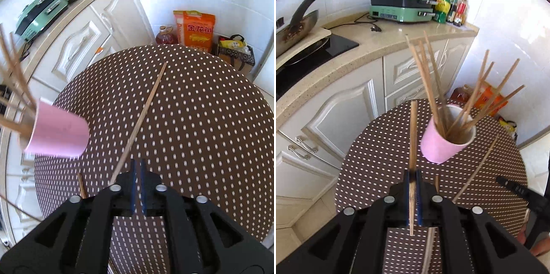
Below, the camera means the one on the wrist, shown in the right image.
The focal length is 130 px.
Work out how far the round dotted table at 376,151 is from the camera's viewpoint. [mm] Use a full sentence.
The distance between the lens and the round dotted table at 376,151 is 273 mm.
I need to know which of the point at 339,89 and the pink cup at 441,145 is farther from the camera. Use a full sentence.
Between the point at 339,89 and the pink cup at 441,145, the more distant from the lens is the point at 339,89.
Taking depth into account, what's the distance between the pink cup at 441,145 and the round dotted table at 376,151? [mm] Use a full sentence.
The straight-line distance between the pink cup at 441,145 and the round dotted table at 376,151 is 145 mm.
